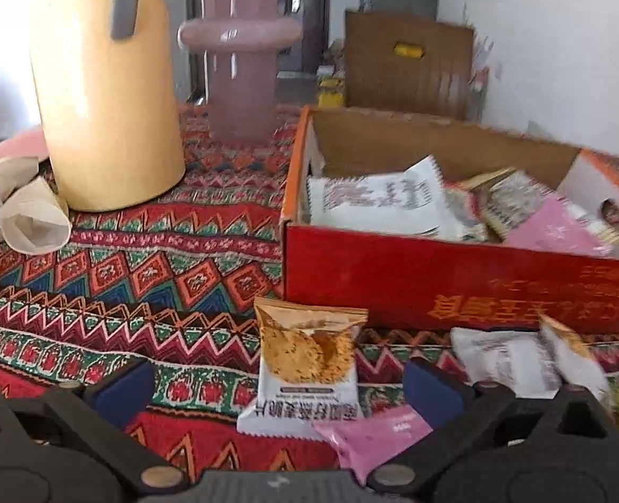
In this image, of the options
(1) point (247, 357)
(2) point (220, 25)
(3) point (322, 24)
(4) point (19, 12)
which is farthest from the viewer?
(3) point (322, 24)

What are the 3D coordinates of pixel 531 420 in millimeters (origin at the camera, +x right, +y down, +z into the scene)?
(54, 40, 79)

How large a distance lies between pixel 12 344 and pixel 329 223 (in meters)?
0.217

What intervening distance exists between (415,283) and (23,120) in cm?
348.1

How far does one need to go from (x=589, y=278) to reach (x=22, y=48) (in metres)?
3.427

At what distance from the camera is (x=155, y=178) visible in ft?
1.140

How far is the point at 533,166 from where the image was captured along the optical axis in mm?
393

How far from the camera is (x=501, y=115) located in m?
1.683

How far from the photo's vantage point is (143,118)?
311 mm

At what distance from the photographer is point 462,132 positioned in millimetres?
380

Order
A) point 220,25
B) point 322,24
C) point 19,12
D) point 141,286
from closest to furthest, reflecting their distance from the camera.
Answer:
point 141,286 → point 220,25 → point 19,12 → point 322,24

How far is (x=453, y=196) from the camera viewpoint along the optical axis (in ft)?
1.063

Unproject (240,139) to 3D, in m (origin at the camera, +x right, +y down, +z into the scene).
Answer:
(-0.083, -0.137, 0.468)

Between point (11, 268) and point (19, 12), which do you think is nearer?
point (11, 268)

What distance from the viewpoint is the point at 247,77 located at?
0.428 metres

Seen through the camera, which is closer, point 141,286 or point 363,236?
point 363,236

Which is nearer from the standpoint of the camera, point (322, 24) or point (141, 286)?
point (141, 286)

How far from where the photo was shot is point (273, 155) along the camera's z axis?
44.7 cm

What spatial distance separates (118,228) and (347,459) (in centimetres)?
26.9

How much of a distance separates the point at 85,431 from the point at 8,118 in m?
3.635

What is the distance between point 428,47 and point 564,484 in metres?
1.222

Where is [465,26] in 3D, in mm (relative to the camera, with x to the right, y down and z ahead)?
(472, -665, 980)

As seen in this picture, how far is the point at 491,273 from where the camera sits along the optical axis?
203 millimetres
